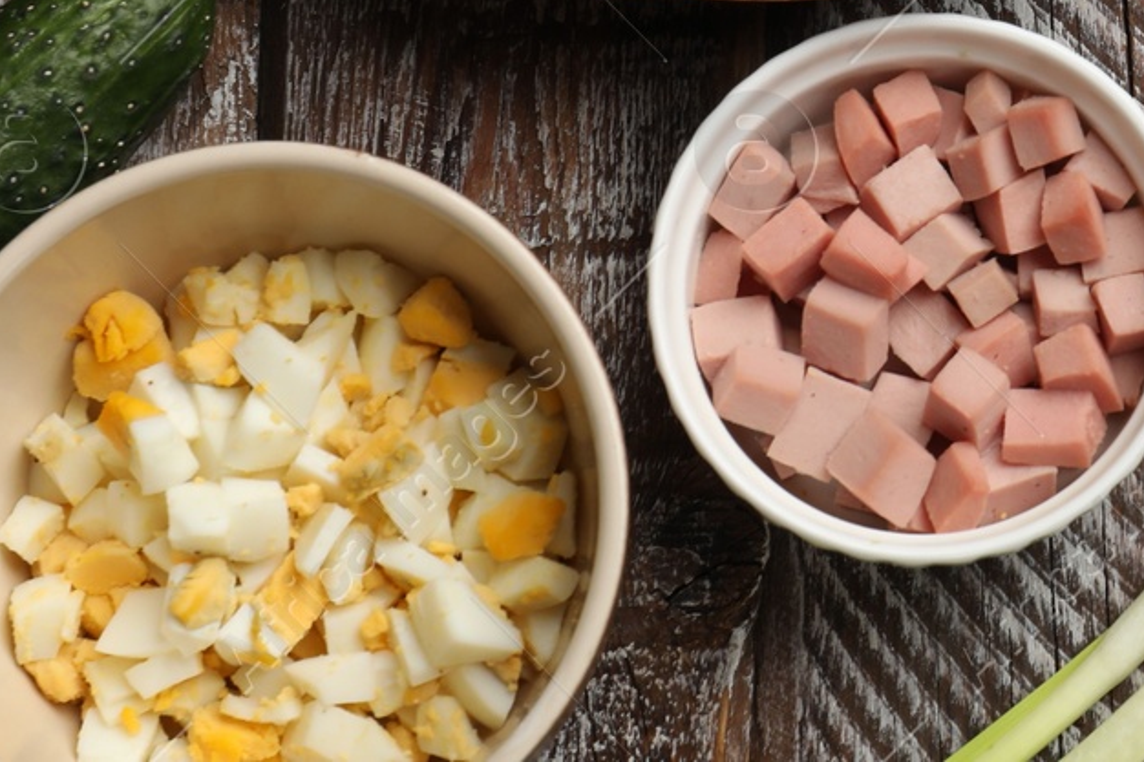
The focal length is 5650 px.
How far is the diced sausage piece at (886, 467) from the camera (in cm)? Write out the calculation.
Edge pixels: (829, 453), (920, 526)
True size ≈ 2.1 cm
Apparent size = √((920 − 829)² + (526 − 453)²) = 117 px
Depth = focal length × true size / apparent size = 5650 × 2.1 / 117 = 101.4 cm
